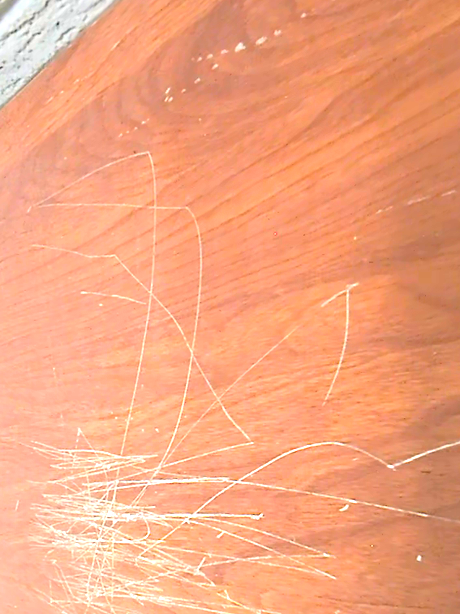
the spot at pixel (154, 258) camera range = 28 cm.
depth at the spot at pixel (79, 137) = 34 cm.
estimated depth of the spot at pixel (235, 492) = 22 cm.
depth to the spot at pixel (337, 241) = 22 cm.
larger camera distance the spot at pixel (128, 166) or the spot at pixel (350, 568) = The spot at pixel (128, 166).
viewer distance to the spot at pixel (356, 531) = 19 cm.
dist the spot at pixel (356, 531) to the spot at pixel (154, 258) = 16 cm.
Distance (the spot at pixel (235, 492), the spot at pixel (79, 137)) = 22 cm.
